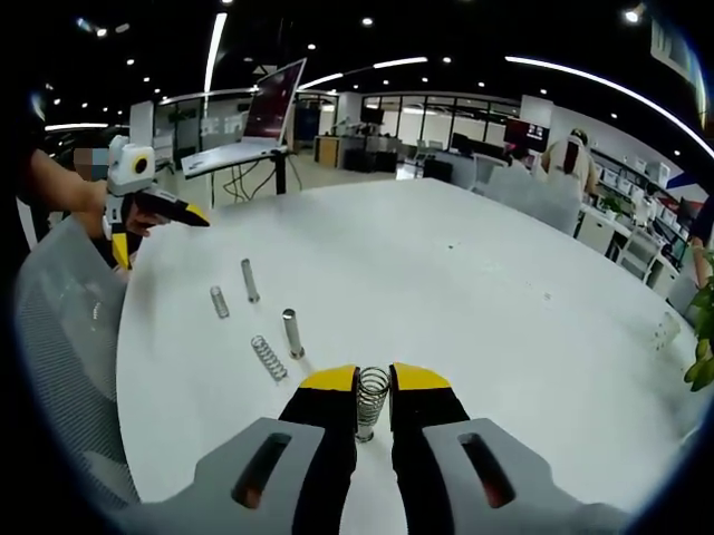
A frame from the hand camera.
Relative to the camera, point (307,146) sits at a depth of 5441 millimeters.
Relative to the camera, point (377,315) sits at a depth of 287 millimeters.
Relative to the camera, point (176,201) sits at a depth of 262 millimeters.
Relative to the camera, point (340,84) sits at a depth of 4993 millimeters.
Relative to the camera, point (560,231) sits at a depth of 752 millimeters.
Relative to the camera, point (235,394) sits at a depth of 171 millimeters.
